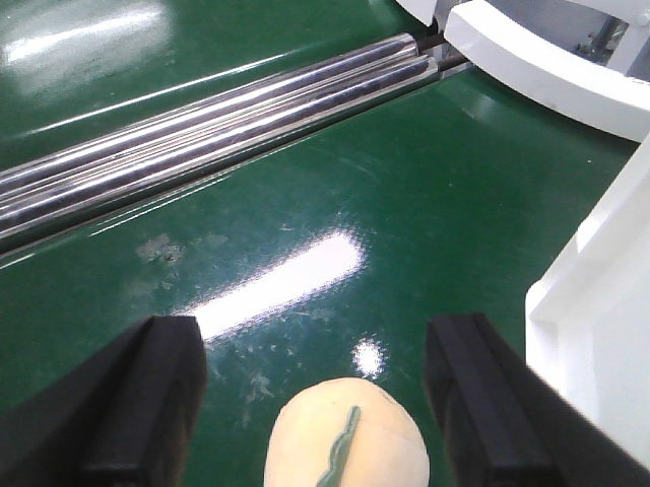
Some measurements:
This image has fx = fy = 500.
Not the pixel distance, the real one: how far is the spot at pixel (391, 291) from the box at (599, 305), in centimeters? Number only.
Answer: 12.7
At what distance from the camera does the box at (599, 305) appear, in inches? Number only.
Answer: 10.9
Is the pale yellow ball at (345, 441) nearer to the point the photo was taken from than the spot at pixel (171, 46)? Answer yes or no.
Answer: Yes
